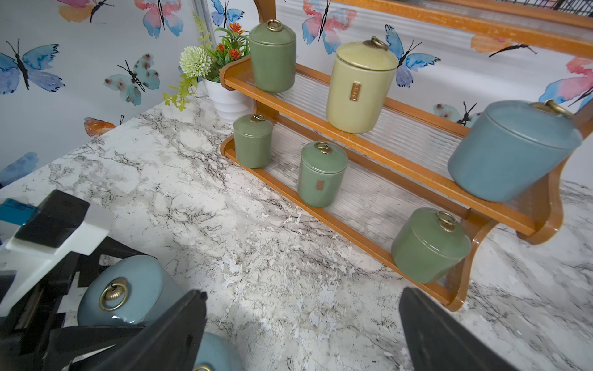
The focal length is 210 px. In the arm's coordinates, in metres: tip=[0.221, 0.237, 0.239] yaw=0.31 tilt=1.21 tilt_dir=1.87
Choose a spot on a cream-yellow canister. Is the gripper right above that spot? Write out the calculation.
Cream-yellow canister: pixel (359, 89)
Going straight down, the gripper lands at: (294, 358)
Gap right in the picture ~ 0.068 m
Gap up in the picture ~ 0.224 m
Picture right, in the arm's axes = (cos(yaw), sin(yaw)) = (cos(0.31), sin(0.31)) = (0.952, 0.305)
Picture up, in the arm's axes = (-sin(yaw), cos(yaw)) = (-0.305, 0.952)
Move = gap right * picture right + gap up * picture up = 0.068 * (0.952, 0.305) + 0.224 * (-0.305, 0.952) = (-0.004, 0.234) m
New position = tip + move = (0.221, 0.237) + (-0.004, 0.234) = (0.217, 0.471) m
Distance to move = sqrt((-0.004)**2 + 0.234**2) = 0.234 m
Lined up (within 0.02 m)? 0.234 >= 0.02, so no
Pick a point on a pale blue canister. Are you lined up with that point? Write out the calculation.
Pale blue canister: pixel (510, 151)
Going straight down, the gripper lands at: (294, 358)
Gap right in the picture ~ 0.192 m
Gap up in the picture ~ 0.127 m
Picture right, in the arm's axes = (cos(yaw), sin(yaw)) = (cos(0.31), sin(0.31)) = (0.952, 0.305)
Picture up, in the arm's axes = (-sin(yaw), cos(yaw)) = (-0.305, 0.952)
Move = gap right * picture right + gap up * picture up = 0.192 * (0.952, 0.305) + 0.127 * (-0.305, 0.952) = (0.144, 0.179) m
New position = tip + move = (0.221, 0.237) + (0.144, 0.179) = (0.365, 0.416) m
Distance to move = sqrt(0.144**2 + 0.179**2) = 0.230 m
Lined up (within 0.02 m)? 0.230 >= 0.02, so no
